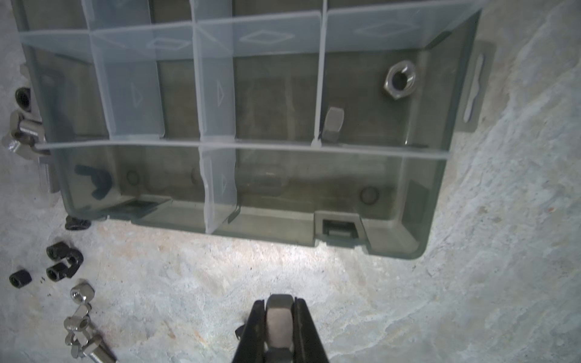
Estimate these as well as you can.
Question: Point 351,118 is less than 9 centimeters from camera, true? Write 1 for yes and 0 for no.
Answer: 0

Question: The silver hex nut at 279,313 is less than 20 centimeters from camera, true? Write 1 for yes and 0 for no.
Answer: 1

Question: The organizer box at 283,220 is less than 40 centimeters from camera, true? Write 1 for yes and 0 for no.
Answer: 1

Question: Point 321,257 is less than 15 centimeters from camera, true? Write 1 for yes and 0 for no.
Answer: 0

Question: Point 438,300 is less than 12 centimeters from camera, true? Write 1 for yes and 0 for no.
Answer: 0

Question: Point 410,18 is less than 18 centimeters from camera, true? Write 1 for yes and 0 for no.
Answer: 1

